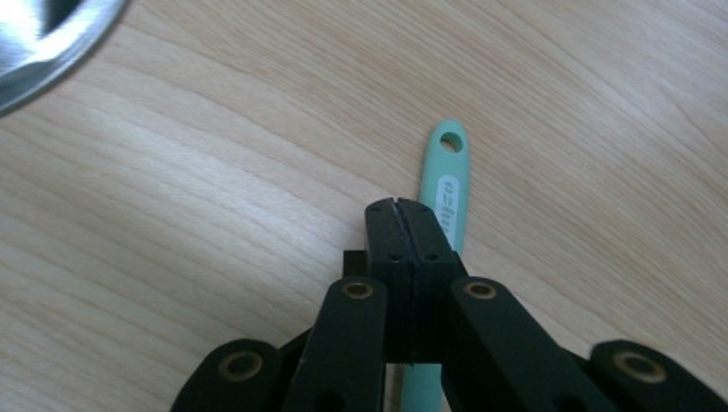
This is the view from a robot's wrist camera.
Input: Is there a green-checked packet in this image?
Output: No
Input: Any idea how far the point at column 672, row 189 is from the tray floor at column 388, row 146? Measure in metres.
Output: The camera can't see the tray floor from here.
Input: Where in the image can you see a long mint-green plastic handle?
Output: column 445, row 184
